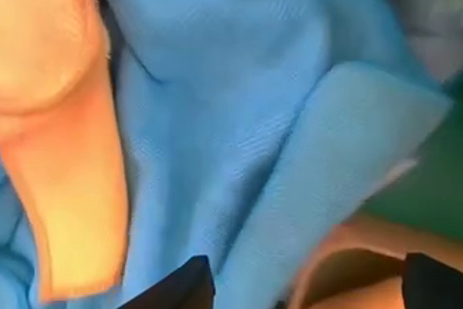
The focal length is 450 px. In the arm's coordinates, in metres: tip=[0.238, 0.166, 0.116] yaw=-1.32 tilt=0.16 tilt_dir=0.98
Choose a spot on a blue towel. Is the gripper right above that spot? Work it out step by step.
Blue towel: pixel (224, 112)
Spot straight below the gripper: (309, 217)
Offset right in the picture ≈ -0.035 m
Offset up in the picture ≈ 0.039 m
Picture right, in the arm's axes = (cos(yaw), sin(yaw)) = (cos(-1.32), sin(-1.32)) = (0.248, -0.969)
Picture up, in the arm's axes = (-sin(yaw), cos(yaw)) = (0.969, 0.248)
Move = offset right × picture right + offset up × picture up = -0.035 × (0.248, -0.969) + 0.039 × (0.969, 0.248) = (0.029, 0.044) m
Goal = tip + move = (0.238, 0.166) + (0.029, 0.044) = (0.267, 0.210) m
Distance to move = √(0.029² + 0.044²) = 0.053 m
Lined up (within 0.02 m)? 0.053 ≥ 0.02, so no
